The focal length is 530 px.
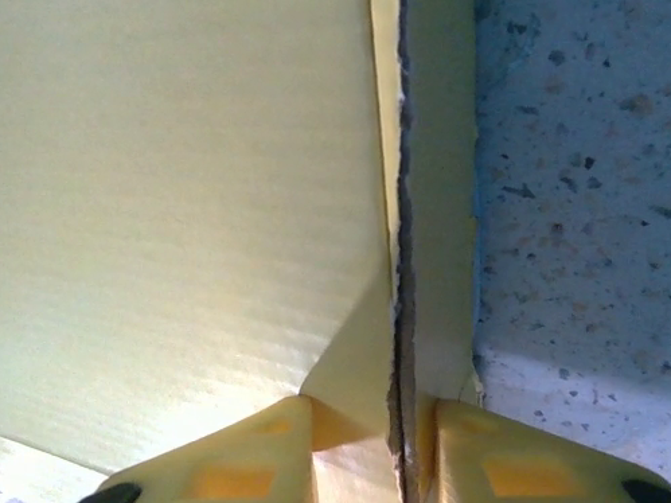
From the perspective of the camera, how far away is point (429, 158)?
0.254 feet

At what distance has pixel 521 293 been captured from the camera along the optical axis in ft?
0.318

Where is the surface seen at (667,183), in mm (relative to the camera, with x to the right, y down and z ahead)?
(51, -10, 77)

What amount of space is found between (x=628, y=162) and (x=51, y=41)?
0.105m

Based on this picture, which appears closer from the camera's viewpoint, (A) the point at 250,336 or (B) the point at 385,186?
(B) the point at 385,186

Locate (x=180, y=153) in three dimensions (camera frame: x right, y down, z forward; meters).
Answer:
(-0.027, -0.017, 0.094)

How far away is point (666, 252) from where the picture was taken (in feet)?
0.267

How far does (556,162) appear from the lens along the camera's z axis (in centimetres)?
8.4

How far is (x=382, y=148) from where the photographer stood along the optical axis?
74 millimetres

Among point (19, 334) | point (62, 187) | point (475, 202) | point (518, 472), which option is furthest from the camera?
point (19, 334)

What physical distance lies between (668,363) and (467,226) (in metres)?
0.043

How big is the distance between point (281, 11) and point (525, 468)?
73 millimetres

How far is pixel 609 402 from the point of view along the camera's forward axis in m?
0.097

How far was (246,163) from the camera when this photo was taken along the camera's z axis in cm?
8.7

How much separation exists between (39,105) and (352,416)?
0.087 m

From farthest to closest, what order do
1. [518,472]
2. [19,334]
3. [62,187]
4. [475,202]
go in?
1. [19,334]
2. [62,187]
3. [475,202]
4. [518,472]

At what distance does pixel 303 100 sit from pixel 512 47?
0.112 ft

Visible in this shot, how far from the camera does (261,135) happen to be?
0.084 m

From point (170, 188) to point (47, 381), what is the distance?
87 millimetres

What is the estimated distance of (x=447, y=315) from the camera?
91 millimetres

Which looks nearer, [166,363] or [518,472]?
[518,472]

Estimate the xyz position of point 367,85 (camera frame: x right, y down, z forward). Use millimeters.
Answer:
(5, -23, 72)

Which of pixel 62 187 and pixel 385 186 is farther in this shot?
pixel 62 187
